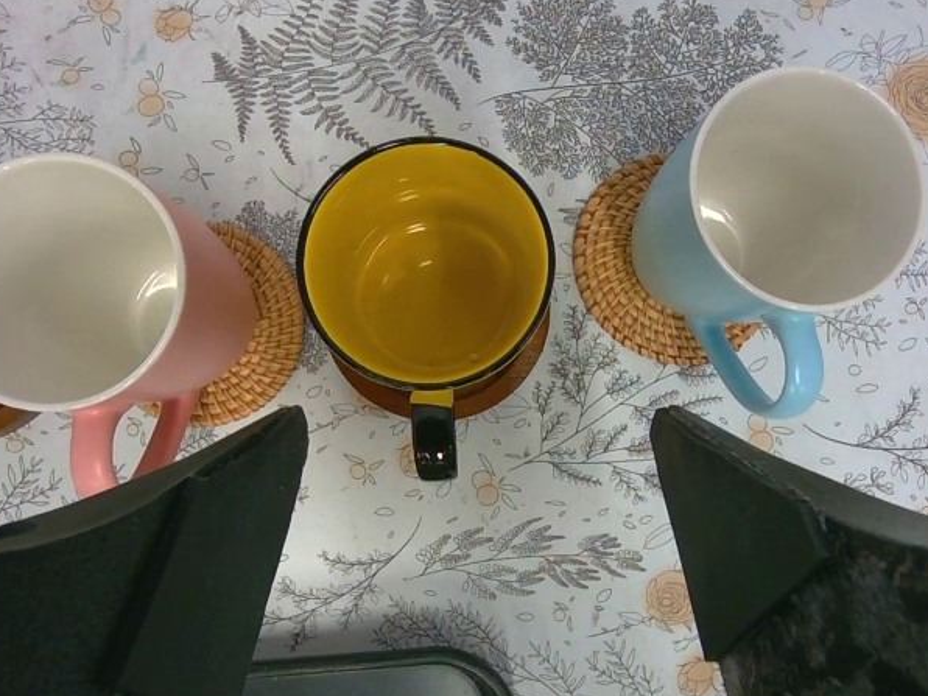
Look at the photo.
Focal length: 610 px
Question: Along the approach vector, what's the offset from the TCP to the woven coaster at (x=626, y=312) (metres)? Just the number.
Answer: 0.124

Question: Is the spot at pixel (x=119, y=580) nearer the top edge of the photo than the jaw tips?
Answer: no

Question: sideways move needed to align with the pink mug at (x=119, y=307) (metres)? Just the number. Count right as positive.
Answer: -0.164

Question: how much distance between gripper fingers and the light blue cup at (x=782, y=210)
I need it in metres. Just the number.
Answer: 0.189

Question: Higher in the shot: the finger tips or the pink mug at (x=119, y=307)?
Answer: the pink mug at (x=119, y=307)

